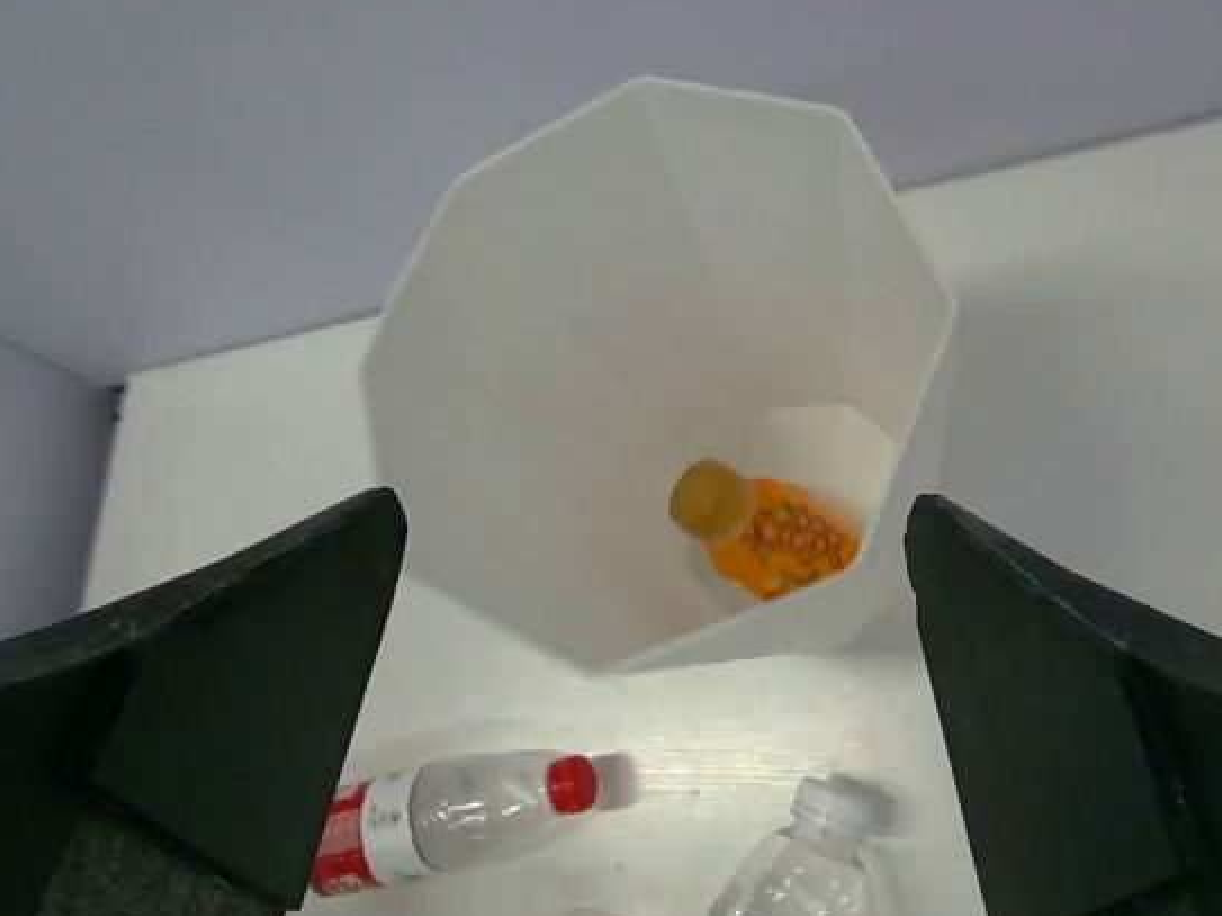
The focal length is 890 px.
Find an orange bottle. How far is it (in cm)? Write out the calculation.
Location: (777, 541)
Edge pixels: (730, 580), (786, 485)
Apparent span = √((786 − 730)² + (580 − 485)²) = 110 px
True span ≈ 6.6 cm
Distance from the camera = focal length × true span ÷ apparent span = 890 × 6.6 ÷ 110 = 53.4 cm
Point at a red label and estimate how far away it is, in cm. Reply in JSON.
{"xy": [340, 867], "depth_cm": 51.9}
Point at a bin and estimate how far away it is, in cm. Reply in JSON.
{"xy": [687, 273], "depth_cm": 42.9}
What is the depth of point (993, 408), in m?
0.537
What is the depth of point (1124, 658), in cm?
7.9
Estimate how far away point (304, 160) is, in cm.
56.0
